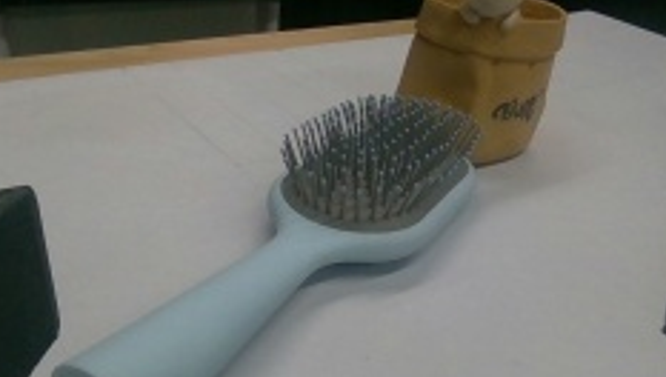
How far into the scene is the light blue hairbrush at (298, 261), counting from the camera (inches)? 8.4
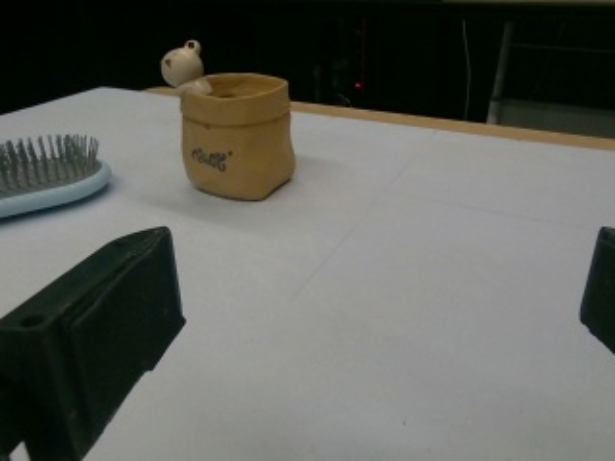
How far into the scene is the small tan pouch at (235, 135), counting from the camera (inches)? 11.3
